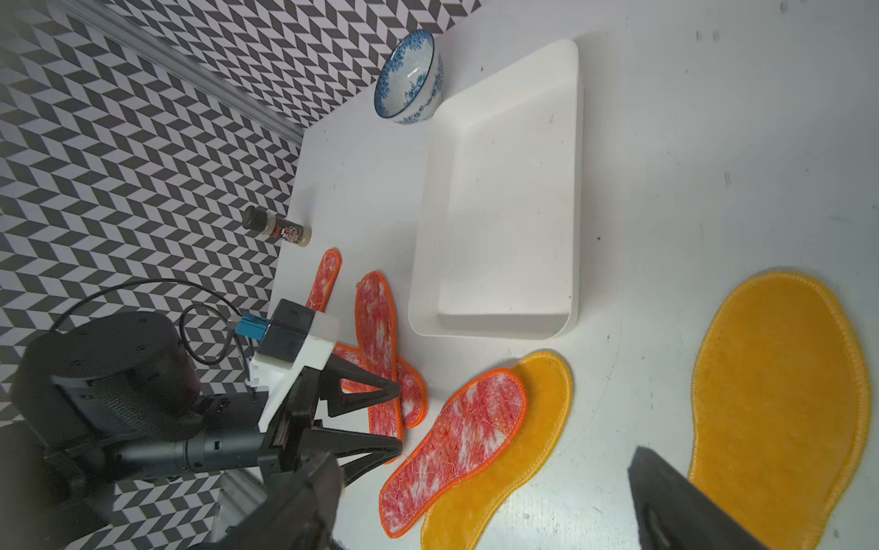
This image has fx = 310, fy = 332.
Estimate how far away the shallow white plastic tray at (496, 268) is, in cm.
31.1
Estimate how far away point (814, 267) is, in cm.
18.9
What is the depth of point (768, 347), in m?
0.192
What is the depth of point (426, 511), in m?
0.321
